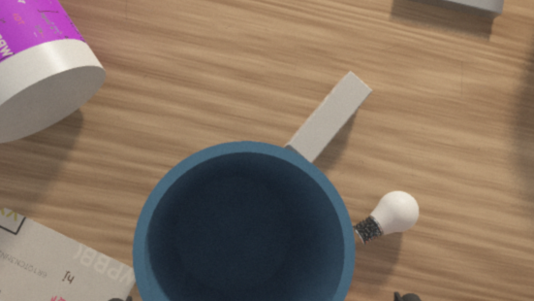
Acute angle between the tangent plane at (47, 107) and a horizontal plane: 90°
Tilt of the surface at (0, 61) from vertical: 88°
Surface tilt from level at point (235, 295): 83°
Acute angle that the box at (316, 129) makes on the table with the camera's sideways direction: 50°
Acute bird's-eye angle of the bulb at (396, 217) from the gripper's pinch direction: 30°
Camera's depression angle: 81°
